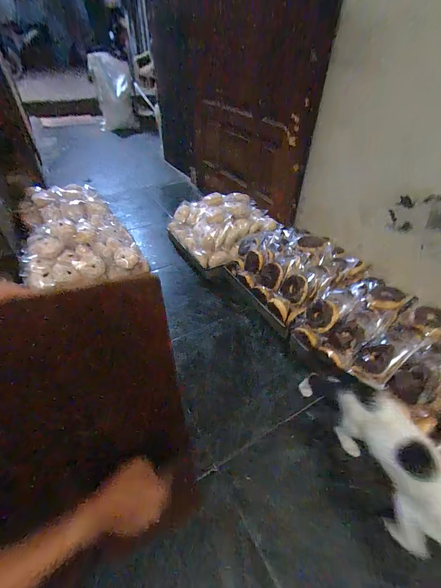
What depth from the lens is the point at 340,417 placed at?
607 millimetres

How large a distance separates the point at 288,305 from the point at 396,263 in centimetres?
41.0

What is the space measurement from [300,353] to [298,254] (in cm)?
36.7

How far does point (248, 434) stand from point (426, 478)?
1.302 feet

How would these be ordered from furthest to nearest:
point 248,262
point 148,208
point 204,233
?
1. point 148,208
2. point 204,233
3. point 248,262

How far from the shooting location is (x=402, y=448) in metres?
0.50

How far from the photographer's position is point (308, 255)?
0.99 metres

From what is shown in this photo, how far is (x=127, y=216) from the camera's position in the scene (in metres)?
1.70

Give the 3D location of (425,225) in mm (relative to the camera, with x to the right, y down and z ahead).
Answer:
(627, -211, 842)

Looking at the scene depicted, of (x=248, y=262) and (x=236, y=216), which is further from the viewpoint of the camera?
(x=236, y=216)

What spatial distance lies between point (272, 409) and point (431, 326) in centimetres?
48.3

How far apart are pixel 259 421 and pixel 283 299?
15.01 inches

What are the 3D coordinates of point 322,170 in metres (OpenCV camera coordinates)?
(0.392, -0.475, 1.062)

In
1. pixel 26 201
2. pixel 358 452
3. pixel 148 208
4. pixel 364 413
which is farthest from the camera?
pixel 148 208

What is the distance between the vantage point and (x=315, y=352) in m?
0.80

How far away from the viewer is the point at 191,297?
1.09 meters

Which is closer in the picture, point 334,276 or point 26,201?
point 334,276

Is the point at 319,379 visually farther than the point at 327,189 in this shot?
No

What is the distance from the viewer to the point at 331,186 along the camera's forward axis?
1108 millimetres

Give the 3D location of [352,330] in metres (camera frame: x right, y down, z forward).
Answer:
(0.372, 0.102, 0.776)

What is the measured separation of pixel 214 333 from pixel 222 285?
0.643ft

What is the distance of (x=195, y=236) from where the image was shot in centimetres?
123.9

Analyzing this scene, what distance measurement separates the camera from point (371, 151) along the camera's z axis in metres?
0.92
